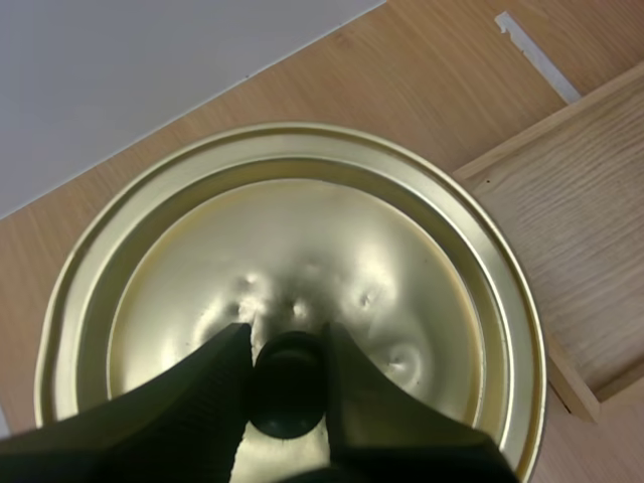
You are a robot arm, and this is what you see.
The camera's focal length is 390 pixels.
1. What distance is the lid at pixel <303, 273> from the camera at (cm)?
14.5 cm
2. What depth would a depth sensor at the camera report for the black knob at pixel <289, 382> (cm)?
11.0 cm
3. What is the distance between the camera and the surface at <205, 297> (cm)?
14.5 cm
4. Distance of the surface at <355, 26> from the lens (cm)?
30.0 cm
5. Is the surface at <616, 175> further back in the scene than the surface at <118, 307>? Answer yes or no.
yes
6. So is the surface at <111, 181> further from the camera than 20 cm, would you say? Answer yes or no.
yes
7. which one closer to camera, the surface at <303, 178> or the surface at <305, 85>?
the surface at <303, 178>
